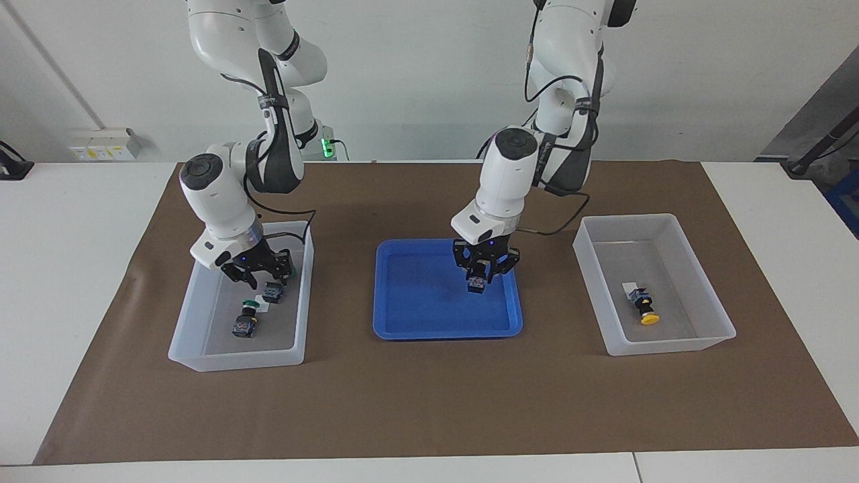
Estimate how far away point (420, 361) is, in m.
0.886
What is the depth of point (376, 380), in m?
0.862
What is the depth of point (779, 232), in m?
1.126
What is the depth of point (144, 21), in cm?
147.9
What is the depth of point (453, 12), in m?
1.501
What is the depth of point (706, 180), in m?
1.227
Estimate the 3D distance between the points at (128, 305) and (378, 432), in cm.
64.8
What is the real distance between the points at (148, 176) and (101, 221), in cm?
17.4
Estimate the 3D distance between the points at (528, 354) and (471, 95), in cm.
126.6
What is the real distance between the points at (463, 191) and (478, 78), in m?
0.785
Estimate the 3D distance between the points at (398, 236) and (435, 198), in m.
0.166
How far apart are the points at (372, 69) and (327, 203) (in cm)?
80.2
